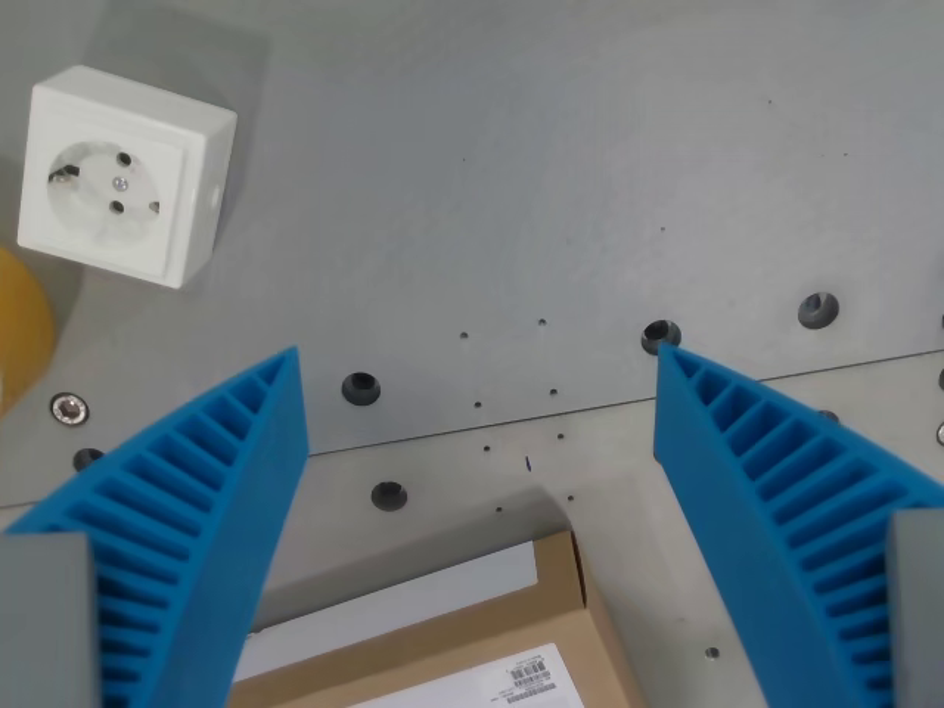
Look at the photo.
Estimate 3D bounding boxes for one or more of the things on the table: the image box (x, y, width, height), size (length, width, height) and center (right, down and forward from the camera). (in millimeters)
- white power socket: [18, 66, 218, 222]; [64, 62, 50]; [-129, -70, 347] mm

